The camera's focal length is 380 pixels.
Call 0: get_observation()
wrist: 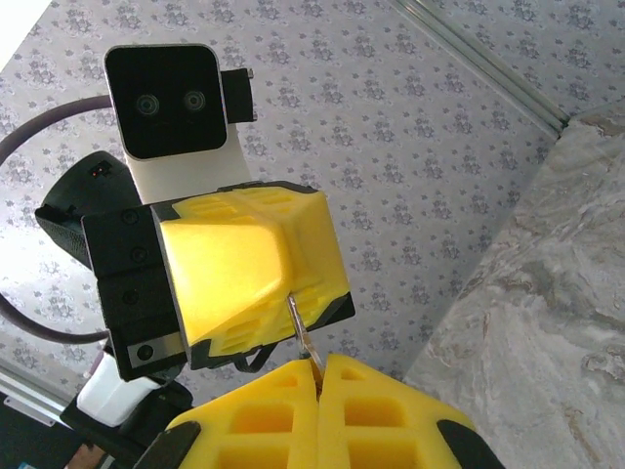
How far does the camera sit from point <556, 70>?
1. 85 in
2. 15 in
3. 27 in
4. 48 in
3. 27 in
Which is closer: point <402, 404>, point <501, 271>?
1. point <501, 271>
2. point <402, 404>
2. point <402, 404>
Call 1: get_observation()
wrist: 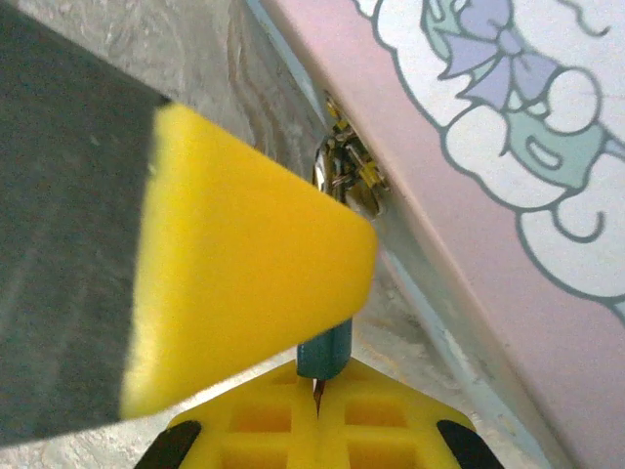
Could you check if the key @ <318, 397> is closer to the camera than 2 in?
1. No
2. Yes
1. No
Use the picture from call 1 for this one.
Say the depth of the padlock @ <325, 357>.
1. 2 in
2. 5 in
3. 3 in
3. 3 in
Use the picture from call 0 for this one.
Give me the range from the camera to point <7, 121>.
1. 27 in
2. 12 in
1. 27 in
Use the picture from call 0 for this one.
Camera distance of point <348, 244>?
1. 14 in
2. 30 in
2. 30 in
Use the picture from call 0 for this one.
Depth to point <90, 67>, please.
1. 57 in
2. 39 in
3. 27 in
3. 27 in
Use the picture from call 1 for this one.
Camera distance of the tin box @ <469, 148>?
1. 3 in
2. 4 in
1. 3 in
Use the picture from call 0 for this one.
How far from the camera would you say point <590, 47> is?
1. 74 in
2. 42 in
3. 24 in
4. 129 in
3. 24 in
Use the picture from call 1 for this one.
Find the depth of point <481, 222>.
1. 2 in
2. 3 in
2. 3 in
